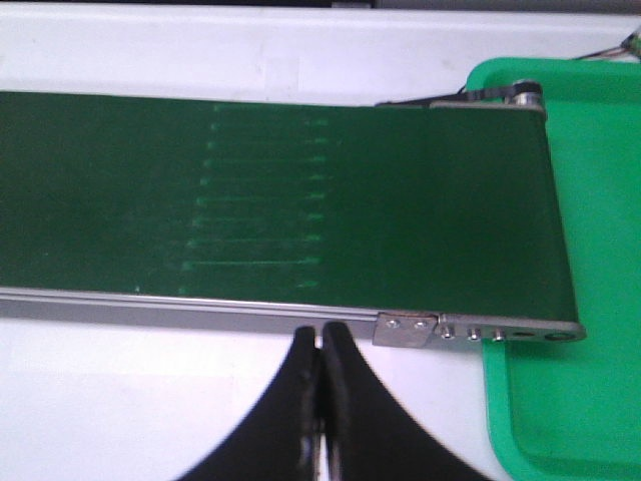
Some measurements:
Looking at the image, does the bright green tray @ (564, 403) sit to the right of the end effector? Return a boolean.
=> True
In the eye-in-hand camera, how far vertically is the bright green tray @ (564, 403) from the gripper's approach line (cm)? Use signs: + is up.
=> -14.6
